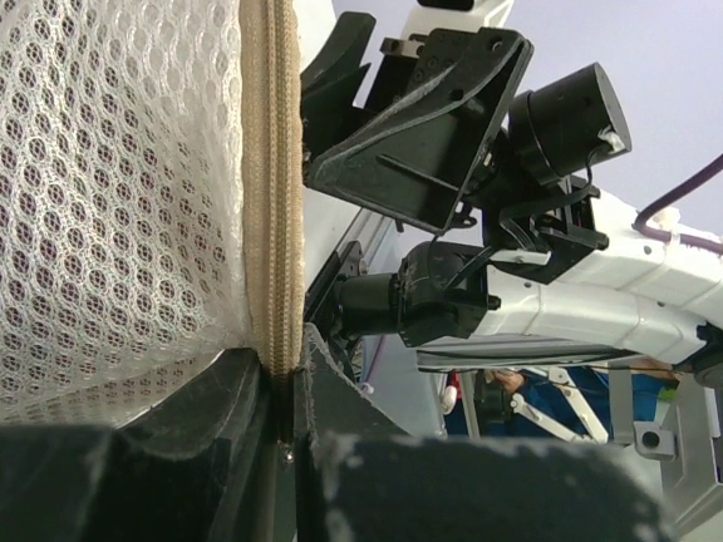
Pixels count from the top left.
Q: is the surface at (348, 301) nearer to camera compared to the surface at (462, 188)
Format: JSON
A: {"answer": false}
Q: What is the Euclidean distance between the surface at (462, 188) and the surface at (170, 409) (millimetres)? A rough figure will do. Format: JSON
A: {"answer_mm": 208}
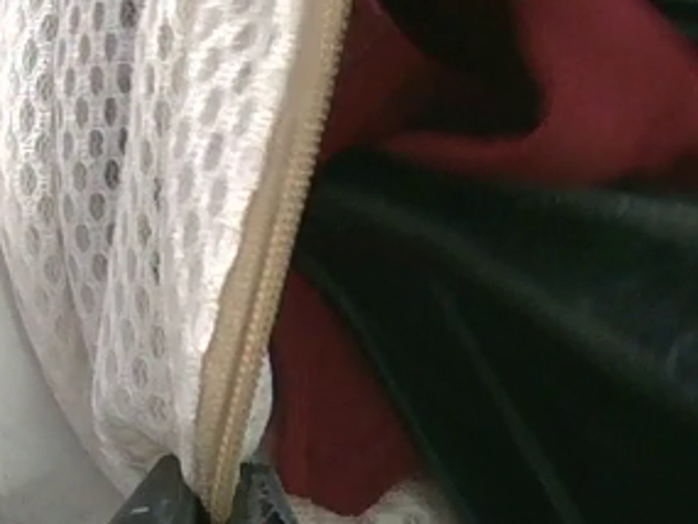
Q: is the surface at (3, 282) nearer to camera compared to the surface at (140, 390)
Format: JSON
A: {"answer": false}
Q: What is the Euclidean distance between the surface at (246, 481) and the surface at (133, 216) (millimetres)? A rough figure will do. Format: JSON
A: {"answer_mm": 35}
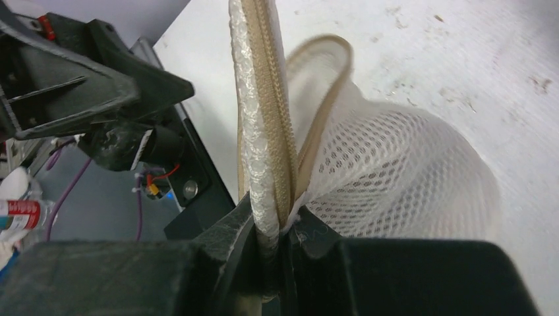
Q: is the surface at (111, 85) nearer to camera compared to the surface at (149, 268)
Format: JSON
A: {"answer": false}
Q: What is the Euclidean distance between the surface at (512, 249) and the surface at (519, 219) (millimetres)? A rough figure will do. Format: JSON
A: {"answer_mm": 28}
